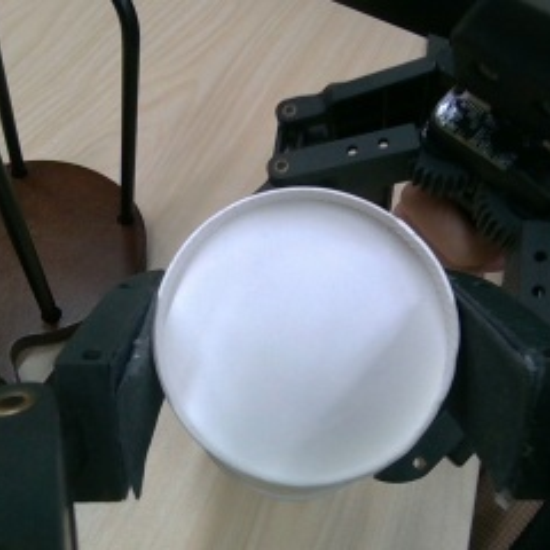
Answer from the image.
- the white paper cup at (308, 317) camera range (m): 0.086
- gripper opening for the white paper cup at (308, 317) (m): 0.051
